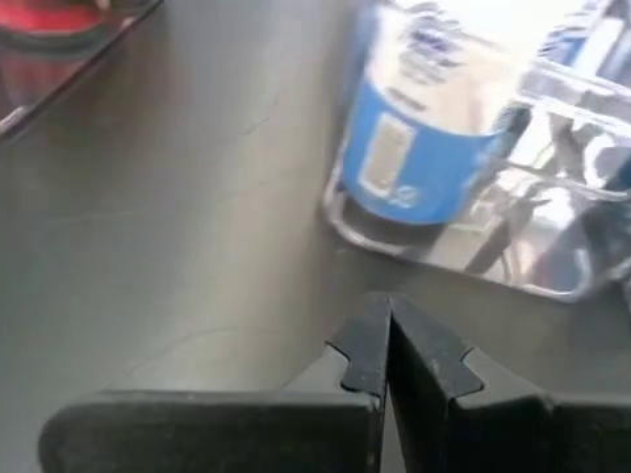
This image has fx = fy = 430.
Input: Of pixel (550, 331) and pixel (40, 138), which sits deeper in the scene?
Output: Pixel (40, 138).
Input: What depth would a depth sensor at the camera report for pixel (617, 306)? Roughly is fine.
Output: 19 cm.
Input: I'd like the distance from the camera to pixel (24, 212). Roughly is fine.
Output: 18 cm.
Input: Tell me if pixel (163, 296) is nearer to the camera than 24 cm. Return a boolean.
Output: True
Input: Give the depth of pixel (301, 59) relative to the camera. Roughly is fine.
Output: 30 cm.
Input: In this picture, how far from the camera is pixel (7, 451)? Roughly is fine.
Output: 13 cm.
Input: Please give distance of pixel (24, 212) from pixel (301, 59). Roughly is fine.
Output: 20 cm.
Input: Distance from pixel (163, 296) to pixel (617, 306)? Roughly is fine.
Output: 20 cm.
